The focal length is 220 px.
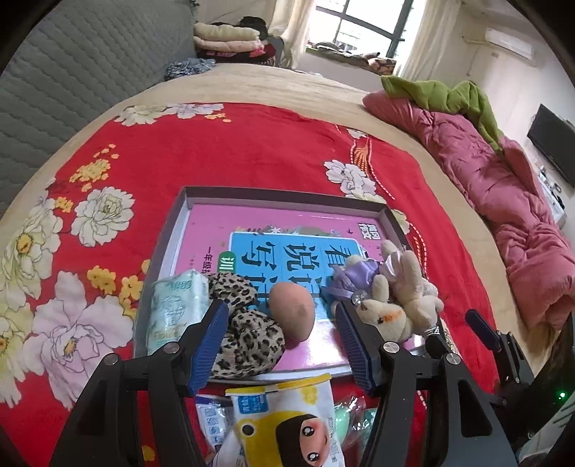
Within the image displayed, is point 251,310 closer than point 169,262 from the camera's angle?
Yes

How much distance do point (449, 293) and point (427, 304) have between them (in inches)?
6.55

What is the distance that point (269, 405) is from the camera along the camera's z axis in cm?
12.7

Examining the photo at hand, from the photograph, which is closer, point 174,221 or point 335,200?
point 174,221

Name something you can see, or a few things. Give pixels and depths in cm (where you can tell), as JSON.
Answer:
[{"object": "black flat screen", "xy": [552, 147]}, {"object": "leopard-print scrunchie", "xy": [248, 334], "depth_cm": 16.1}, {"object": "box lid", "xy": [173, 230], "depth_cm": 24.0}]

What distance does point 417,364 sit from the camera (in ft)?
0.220

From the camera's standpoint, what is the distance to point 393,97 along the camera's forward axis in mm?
731

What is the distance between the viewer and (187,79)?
739 mm

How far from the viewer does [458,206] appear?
494 millimetres

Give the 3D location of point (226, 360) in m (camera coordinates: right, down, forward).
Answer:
(-0.044, 0.087, 0.150)

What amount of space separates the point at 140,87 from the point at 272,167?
853 mm

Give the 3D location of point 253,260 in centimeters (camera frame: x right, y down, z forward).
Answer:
(-3.4, 1.6, 24.9)

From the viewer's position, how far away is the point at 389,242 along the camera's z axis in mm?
220

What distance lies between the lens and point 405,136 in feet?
2.476

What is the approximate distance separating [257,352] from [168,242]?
0.518 feet

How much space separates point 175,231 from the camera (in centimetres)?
24.4

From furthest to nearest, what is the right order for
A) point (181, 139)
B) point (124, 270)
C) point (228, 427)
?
point (181, 139) > point (124, 270) > point (228, 427)

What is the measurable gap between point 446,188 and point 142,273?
0.765m
